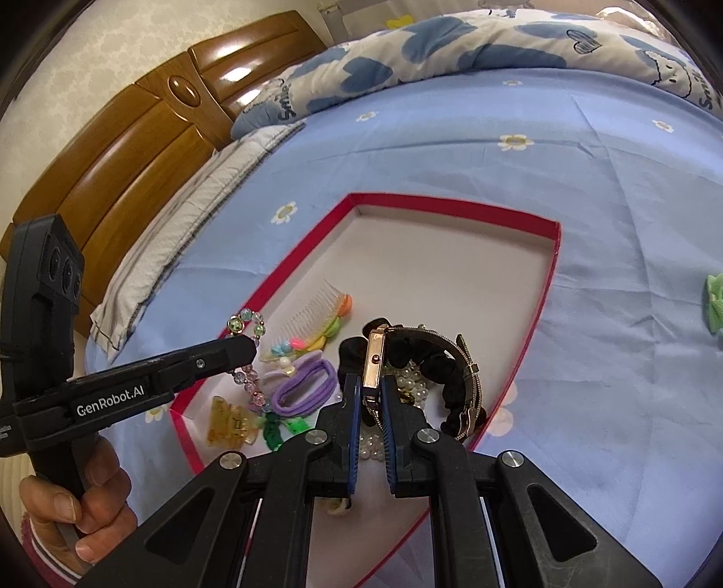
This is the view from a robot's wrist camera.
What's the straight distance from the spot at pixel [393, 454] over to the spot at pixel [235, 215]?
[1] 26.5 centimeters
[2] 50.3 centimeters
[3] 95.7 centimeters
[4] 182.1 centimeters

[2] 50.3 centimeters

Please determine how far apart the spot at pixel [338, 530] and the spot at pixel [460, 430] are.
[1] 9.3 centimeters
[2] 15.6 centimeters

[1] 9.3 centimeters

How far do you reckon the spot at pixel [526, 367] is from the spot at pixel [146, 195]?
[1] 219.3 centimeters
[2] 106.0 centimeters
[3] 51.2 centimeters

[2] 106.0 centimeters

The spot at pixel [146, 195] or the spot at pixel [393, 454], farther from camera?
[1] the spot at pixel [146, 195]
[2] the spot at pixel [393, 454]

[1] the spot at pixel [146, 195]

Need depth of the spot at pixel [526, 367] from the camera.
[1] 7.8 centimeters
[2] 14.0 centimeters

[2] 14.0 centimeters

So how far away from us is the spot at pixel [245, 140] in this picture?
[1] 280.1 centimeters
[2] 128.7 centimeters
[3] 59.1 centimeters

[3] 59.1 centimeters

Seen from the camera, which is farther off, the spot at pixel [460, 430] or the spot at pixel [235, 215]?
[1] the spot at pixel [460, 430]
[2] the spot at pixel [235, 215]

[2] the spot at pixel [235, 215]

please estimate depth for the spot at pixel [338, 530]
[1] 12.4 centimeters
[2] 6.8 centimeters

[1] 12.4 centimeters

